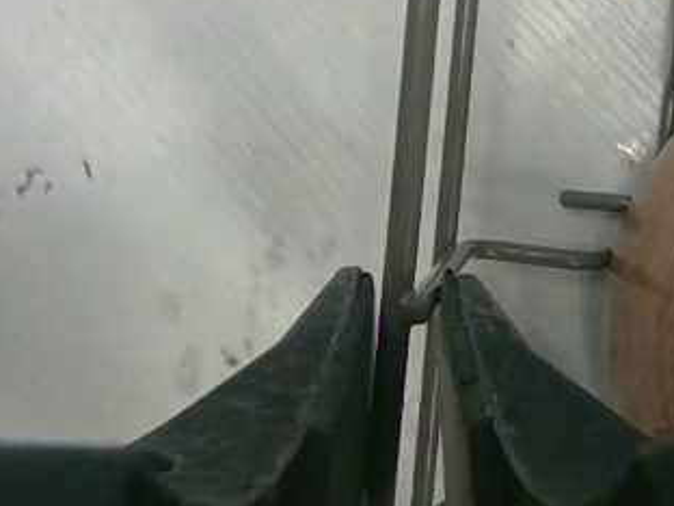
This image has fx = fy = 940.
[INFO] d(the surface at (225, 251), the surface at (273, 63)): 47 mm
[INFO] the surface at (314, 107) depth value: 224 mm
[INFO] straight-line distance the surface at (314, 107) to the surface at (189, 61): 33 mm
